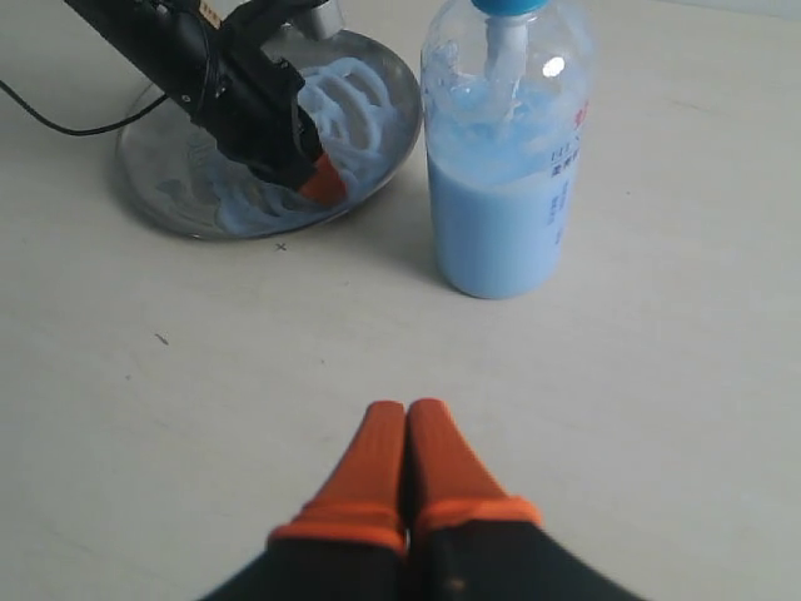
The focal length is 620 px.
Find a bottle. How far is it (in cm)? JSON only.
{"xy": [501, 163], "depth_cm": 31.3}
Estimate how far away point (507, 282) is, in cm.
39.9
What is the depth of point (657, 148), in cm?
47.7
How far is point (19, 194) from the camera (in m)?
0.53
